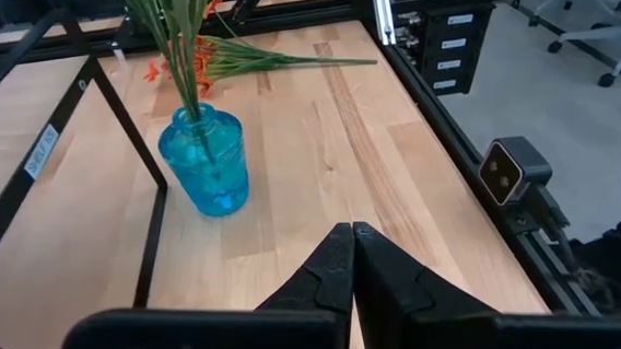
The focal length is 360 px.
Of the point at x=188, y=281 and the point at x=528, y=129, the more distant from the viewpoint is the point at x=528, y=129.
As far as I can tell, the point at x=80, y=208 is 357 millimeters from the camera.
The camera sees the point at x=513, y=231 at a depth of 295 millimeters.
